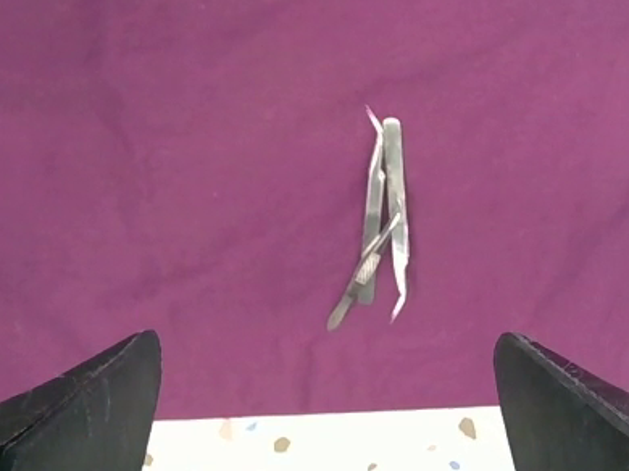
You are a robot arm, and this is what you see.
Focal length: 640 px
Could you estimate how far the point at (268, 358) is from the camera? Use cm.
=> Its depth is about 41.0cm.
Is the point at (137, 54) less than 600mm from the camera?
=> Yes
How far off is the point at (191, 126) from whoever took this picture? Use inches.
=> 14.5in from the camera.
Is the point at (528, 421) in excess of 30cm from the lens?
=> No
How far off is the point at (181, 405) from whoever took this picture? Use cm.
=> Roughly 42.9cm.
